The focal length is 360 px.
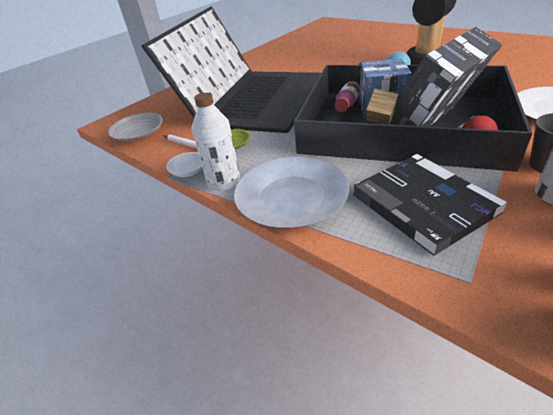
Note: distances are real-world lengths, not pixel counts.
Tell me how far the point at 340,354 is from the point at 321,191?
26.69 inches

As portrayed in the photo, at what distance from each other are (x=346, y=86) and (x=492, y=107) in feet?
1.069

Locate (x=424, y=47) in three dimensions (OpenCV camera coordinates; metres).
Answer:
(0.409, -0.440, 1.001)

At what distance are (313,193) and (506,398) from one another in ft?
2.736

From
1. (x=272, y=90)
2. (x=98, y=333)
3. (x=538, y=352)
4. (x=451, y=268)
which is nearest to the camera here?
(x=538, y=352)

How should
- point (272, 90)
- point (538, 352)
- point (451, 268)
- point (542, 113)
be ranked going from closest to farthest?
point (538, 352) < point (451, 268) < point (542, 113) < point (272, 90)

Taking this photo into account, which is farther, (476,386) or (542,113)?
(476,386)

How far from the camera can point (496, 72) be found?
803 millimetres

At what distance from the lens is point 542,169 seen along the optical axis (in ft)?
2.028

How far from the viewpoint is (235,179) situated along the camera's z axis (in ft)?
2.233

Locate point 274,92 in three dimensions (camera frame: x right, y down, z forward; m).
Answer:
(-0.006, -0.306, 0.967)

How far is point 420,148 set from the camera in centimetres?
65.8

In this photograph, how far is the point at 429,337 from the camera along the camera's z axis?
111.8 cm

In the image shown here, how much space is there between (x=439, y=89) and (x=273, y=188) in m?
0.331

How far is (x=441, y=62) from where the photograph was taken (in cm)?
60.3

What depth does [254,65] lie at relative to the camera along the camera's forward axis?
119.3 cm

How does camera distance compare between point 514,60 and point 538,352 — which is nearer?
point 538,352

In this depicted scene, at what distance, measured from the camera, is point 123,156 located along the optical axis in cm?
83.7

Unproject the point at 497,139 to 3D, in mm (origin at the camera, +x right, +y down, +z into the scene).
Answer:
(369, -113, 605)

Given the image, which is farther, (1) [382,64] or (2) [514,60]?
(2) [514,60]

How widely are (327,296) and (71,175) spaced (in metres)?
1.651

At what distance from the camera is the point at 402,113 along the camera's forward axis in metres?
0.689

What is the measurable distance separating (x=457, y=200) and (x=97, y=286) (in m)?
1.346
